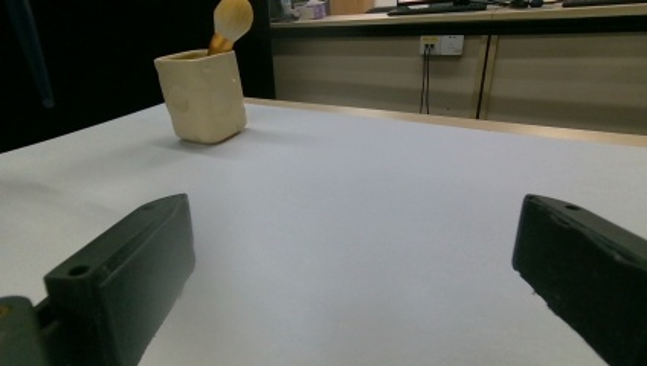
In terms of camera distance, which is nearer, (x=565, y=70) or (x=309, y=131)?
(x=309, y=131)

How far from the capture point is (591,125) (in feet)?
4.181

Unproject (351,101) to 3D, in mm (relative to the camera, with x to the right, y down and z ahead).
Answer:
(147, -413, 1684)

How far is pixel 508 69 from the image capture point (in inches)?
51.87

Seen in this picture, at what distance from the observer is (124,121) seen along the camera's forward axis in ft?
1.862

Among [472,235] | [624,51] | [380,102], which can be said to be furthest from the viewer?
[380,102]

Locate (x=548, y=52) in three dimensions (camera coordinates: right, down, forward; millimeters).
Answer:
(844, -487, 1230)

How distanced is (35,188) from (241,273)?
30.1 centimetres

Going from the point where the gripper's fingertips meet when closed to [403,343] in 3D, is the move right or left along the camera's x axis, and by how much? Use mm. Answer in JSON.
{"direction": "right", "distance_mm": 32}

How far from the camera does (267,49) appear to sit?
1.377m

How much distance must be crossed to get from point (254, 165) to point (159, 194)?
0.099 meters

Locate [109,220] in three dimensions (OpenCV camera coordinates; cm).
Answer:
(-18.8, 3.3, 29.1)

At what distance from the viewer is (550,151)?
1.117ft

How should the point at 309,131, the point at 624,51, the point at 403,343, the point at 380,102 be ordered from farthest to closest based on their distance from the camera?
1. the point at 380,102
2. the point at 624,51
3. the point at 309,131
4. the point at 403,343

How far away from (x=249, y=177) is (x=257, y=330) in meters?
0.188

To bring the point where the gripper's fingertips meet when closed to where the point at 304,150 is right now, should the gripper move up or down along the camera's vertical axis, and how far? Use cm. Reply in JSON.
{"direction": "up", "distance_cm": 4.5}

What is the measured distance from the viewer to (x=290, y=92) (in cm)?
182.9

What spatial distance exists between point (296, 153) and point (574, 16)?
97.5 cm

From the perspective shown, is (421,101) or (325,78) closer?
(421,101)

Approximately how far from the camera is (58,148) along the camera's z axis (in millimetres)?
468

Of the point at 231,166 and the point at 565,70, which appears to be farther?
the point at 565,70

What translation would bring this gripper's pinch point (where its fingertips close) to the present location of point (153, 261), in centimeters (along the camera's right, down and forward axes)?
(-4.5, 1.0, -4.1)

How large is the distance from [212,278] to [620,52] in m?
1.522

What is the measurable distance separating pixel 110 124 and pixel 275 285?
0.505 metres

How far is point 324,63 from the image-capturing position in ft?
5.420

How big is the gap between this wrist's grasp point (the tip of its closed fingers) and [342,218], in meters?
0.154

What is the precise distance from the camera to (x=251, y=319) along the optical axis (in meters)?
0.187
